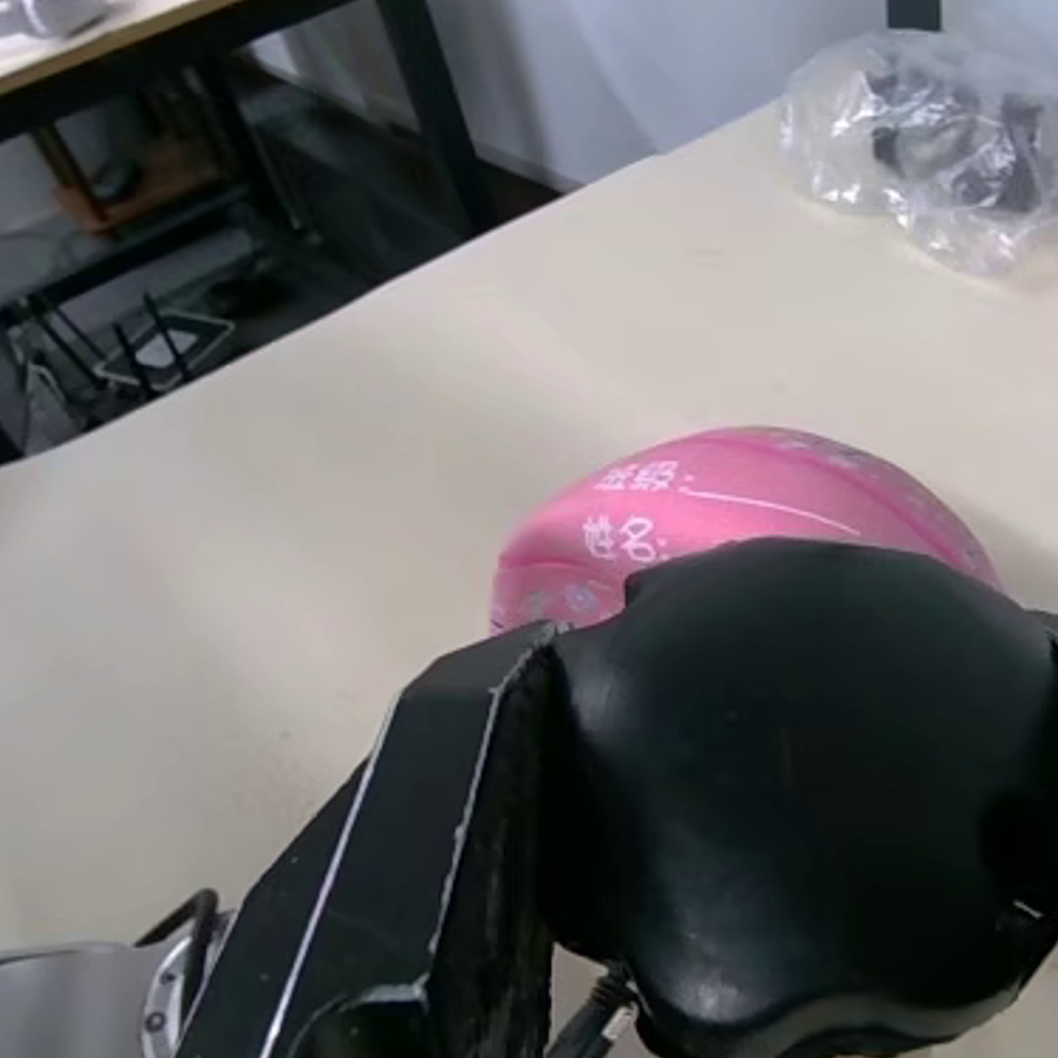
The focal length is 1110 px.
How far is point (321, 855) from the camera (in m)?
0.065
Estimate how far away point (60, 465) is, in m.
0.692
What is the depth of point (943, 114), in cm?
65.6
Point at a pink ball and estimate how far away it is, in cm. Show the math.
Pixel: (694, 493)
Edge pixels: (510, 540), (938, 499)
Size in pixels = sqrt((938 - 510)^2 + (540 - 499)^2) = 430 px
Real size ≈ 14.2 cm
Distance from the camera = focal length * real size / size in pixels = 1110 * 14.2 / 430 = 36.7 cm
